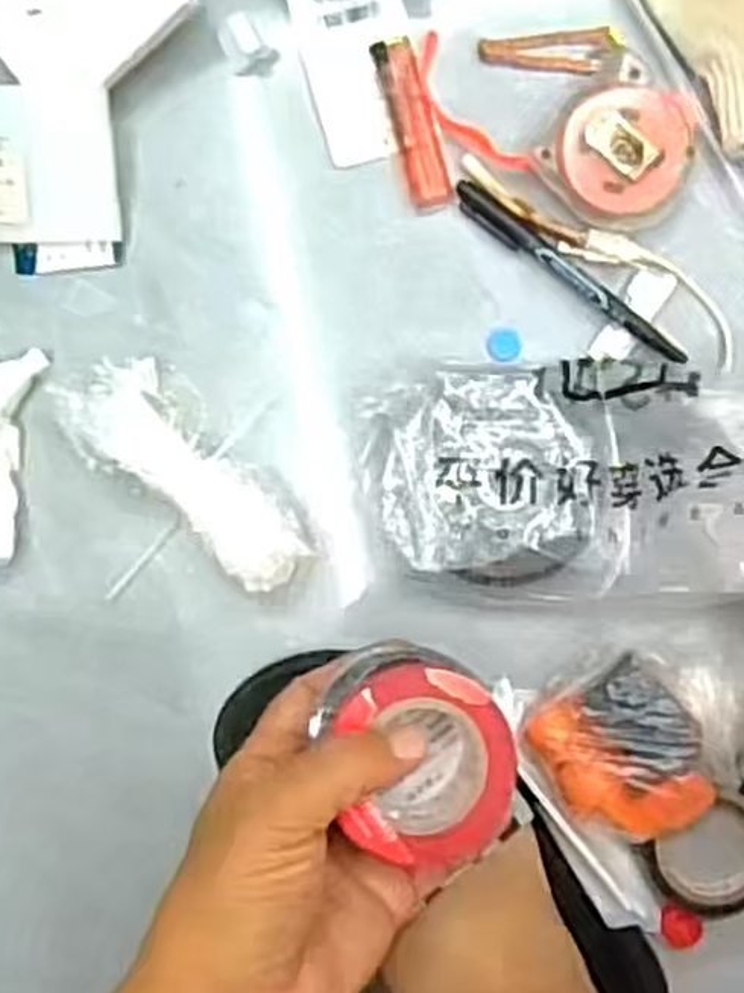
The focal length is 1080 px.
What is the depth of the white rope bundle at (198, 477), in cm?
51.0
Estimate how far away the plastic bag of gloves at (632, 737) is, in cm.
49.6
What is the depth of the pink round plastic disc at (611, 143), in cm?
51.4
